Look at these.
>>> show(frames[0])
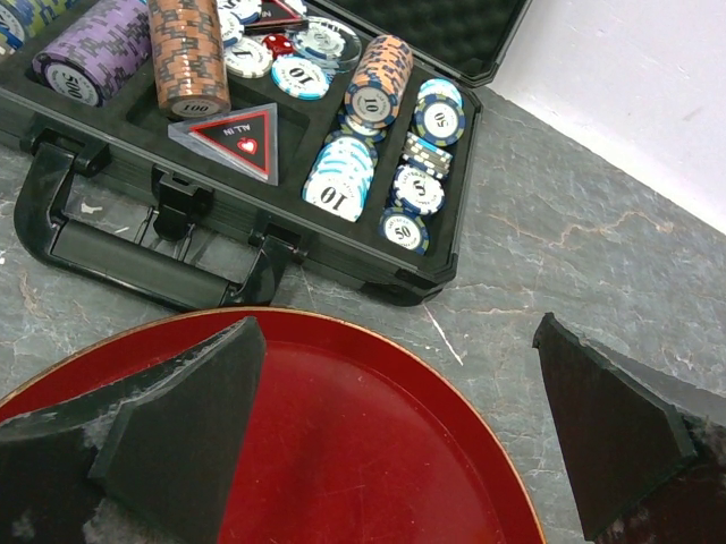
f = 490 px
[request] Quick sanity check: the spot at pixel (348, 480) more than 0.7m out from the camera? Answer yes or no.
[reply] no
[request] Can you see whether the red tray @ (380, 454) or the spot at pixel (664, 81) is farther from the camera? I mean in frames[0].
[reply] the spot at pixel (664, 81)
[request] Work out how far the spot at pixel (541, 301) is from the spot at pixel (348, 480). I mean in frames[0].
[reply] 0.218m
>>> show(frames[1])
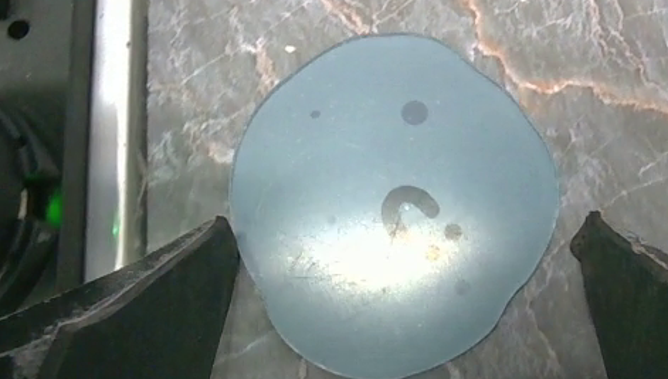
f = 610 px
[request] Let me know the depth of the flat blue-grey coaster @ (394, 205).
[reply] 0.155m
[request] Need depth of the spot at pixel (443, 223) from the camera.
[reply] 0.152m
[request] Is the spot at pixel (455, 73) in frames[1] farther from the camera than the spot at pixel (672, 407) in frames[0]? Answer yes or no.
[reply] yes
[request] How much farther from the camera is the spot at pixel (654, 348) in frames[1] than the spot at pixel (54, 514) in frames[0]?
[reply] 0.035m
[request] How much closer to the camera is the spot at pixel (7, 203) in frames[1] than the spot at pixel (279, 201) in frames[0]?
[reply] 0.140m
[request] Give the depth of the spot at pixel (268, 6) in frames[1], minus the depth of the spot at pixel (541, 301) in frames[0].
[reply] -0.216m
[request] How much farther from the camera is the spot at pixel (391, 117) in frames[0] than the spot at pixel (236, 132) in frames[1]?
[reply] 0.191m
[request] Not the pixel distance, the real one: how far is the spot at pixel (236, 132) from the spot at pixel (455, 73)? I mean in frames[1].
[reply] 0.061m
